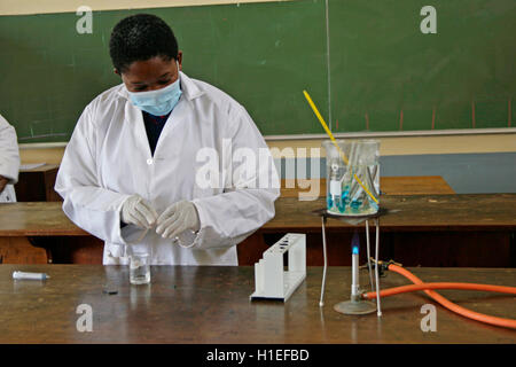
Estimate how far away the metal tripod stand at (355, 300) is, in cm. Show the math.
Endpoints: (350, 215), (350, 315)
Actual span: about 21.4 cm
Span in the image = 315 - 215 = 100 px
Focal length: about 560 px
Depth = focal length * actual span / span in the image = 560 * 21.4 / 100 = 119.8 cm
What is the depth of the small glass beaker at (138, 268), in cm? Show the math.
Endpoints: (140, 252), (140, 284)
Actual span: about 8.5 cm
Span in the image = 284 - 252 = 32 px
Depth = focal length * actual span / span in the image = 560 * 8.5 / 32 = 148.8 cm
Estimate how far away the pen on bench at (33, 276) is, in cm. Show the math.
Endpoints: (12, 275), (48, 275)
Actual span: about 10.1 cm
Span in the image = 48 - 12 = 36 px
Depth = focal length * actual span / span in the image = 560 * 10.1 / 36 = 157.1 cm
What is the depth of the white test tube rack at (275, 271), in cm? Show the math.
Endpoints: (284, 234), (284, 301)
Actual span: about 15.4 cm
Span in the image = 301 - 234 = 67 px
Depth = focal length * actual span / span in the image = 560 * 15.4 / 67 = 128.7 cm
